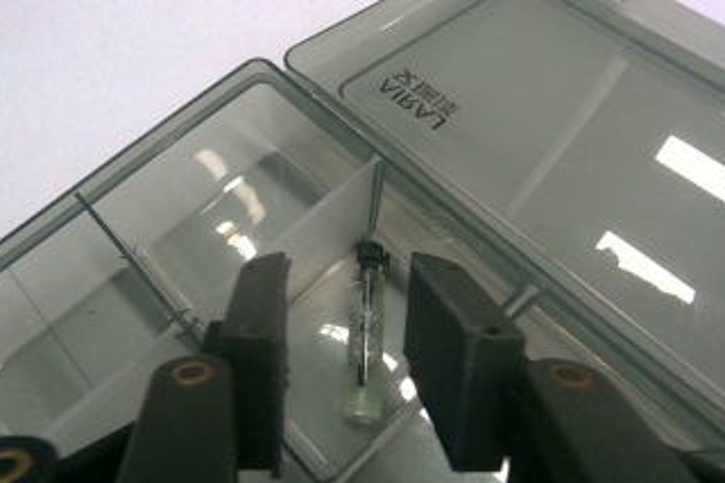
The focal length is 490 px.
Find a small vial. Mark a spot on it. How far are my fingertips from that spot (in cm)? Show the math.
Where the fingertips would meet: pixel (341, 309), depth ~ 11.2 cm
Small vial: pixel (365, 339), depth ~ 14.7 cm
Ahead = object depth - fingertip depth = 14.7 - 11.2 = 3.5 cm
Right of the fingertips ~ 1.0 cm
Down from the fingertips ~ 1.1 cm
Straight-line distance = sqrt(ahead**2 + right**2 + down**2) = sqrt(3.5**2 + 1.0**2 + 1.1**2) = 3.8 cm
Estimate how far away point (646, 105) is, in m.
0.175
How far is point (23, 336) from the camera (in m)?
0.152
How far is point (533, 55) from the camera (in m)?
0.186
